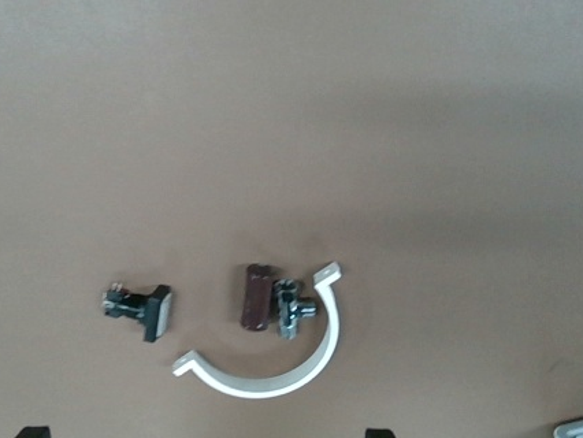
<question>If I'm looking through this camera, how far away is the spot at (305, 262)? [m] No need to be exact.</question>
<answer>0.52 metres</answer>
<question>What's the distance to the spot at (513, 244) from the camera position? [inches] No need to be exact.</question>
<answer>21 inches</answer>
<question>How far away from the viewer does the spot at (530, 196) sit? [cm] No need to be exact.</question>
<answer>52 centimetres</answer>
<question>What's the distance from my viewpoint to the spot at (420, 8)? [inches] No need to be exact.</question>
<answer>18 inches</answer>
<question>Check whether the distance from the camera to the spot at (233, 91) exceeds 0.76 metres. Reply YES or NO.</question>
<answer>NO</answer>
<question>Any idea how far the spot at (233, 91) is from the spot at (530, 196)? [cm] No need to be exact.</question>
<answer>29 centimetres</answer>
